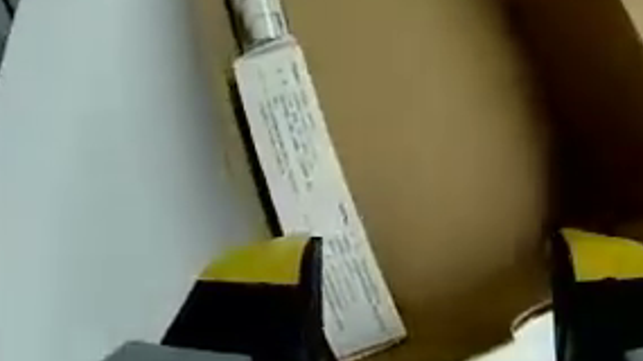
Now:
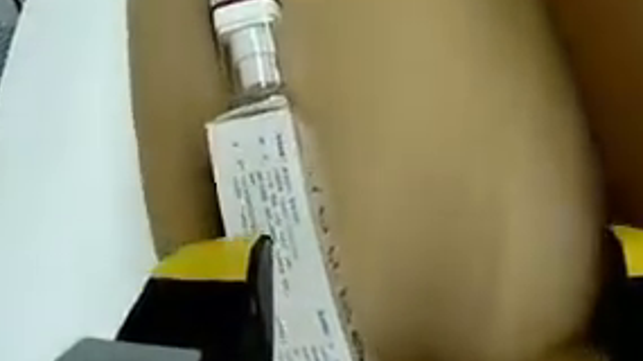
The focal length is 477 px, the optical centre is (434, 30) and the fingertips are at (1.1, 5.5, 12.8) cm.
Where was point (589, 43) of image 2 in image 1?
[537, 9]
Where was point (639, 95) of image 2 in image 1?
[580, 43]
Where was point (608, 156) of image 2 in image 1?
[555, 96]
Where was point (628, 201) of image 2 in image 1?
[576, 132]
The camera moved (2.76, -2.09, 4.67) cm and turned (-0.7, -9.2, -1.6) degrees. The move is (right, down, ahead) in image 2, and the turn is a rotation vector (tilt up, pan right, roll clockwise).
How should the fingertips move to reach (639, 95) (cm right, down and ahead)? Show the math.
In image 1: (580, 43)
Lens distortion: too large to triangulate
Estimated depth ≈ 15.4 cm
Right of the camera ≈ 7.1 cm
Down from the camera ≈ 2.3 cm
From the fingertips = (right, down, depth) - fingertips = (7.1, 2.3, 15.4) - (1.1, 5.5, 12.8) = (6.0, -3.2, 2.6) cm
Would closing now pinch that exact spot? no
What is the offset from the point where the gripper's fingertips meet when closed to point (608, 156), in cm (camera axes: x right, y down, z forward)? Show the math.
In image 1: (555, 96)
Lens distortion: too large to triangulate
Estimated depth ≈ 18.4 cm
Right of the camera ≈ 7.2 cm
Down from the camera ≈ 5.3 cm
From the fingertips = (right, down, depth) - fingertips = (7.2, 5.3, 18.4) - (1.1, 5.5, 12.8) = (6.1, -0.2, 5.6) cm
Would closing now pinch that exact spot? no
